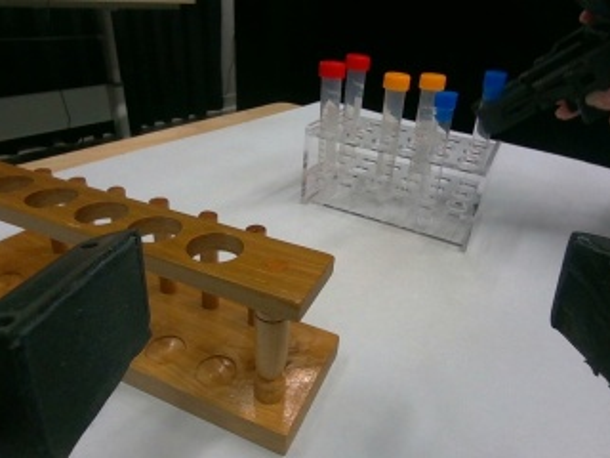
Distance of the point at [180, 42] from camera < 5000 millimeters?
yes
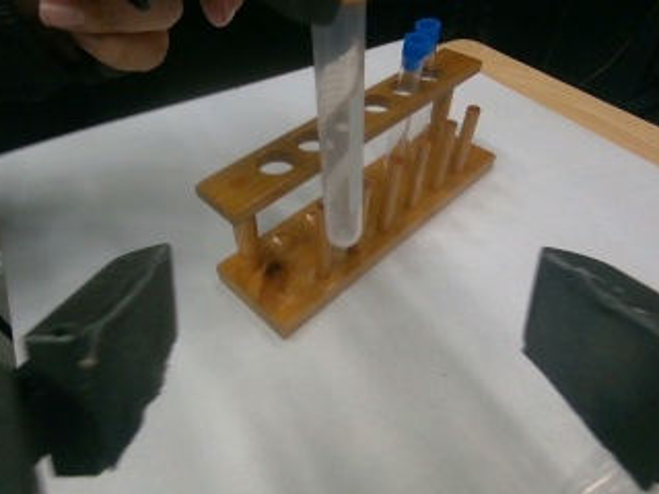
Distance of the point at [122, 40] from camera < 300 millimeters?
yes
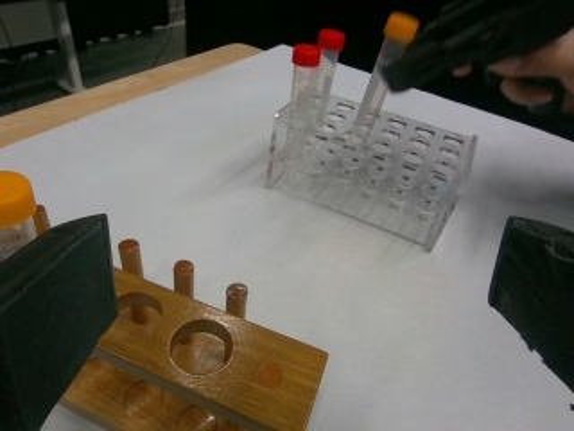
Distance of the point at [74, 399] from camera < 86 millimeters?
no
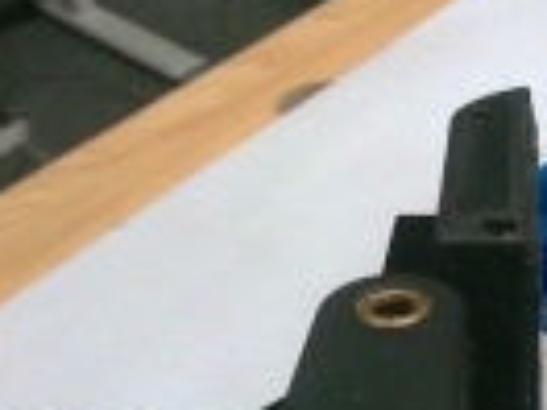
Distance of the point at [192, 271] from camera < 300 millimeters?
no
